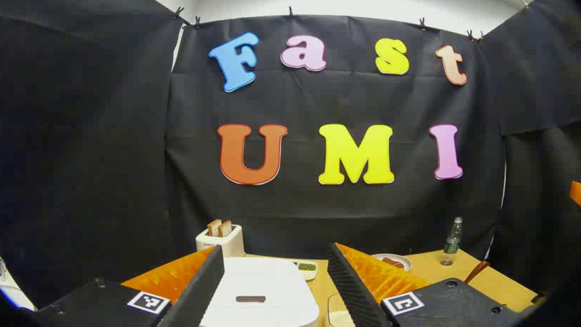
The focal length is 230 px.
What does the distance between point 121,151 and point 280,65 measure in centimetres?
85.1

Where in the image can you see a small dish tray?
(306, 268)

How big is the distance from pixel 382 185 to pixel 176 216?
0.986 metres

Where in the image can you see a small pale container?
(341,323)

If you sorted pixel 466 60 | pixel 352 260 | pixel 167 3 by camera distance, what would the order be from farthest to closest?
pixel 167 3
pixel 466 60
pixel 352 260

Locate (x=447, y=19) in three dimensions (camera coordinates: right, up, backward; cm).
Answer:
(122.3, 121.6, -105.9)

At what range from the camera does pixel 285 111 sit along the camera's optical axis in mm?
1009

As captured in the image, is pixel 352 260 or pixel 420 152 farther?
pixel 420 152

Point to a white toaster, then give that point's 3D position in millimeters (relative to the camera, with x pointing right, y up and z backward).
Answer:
(227, 243), at (-201, -296, -669)

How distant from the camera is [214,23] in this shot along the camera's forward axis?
1.001 metres

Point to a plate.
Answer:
(393, 260)

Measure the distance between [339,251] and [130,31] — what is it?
115.2 centimetres

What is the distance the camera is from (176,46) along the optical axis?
3.159 feet

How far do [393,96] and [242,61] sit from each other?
0.775 m

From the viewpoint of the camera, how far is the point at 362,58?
3.209ft

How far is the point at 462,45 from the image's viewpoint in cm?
88.8

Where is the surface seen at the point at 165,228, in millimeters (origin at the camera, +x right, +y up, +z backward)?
(-586, -362, -915)

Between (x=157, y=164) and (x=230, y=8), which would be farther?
(x=230, y=8)

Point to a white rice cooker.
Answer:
(258, 314)

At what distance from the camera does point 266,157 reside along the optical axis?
1.001 meters

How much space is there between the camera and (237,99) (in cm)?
101.5

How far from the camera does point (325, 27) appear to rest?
981 millimetres
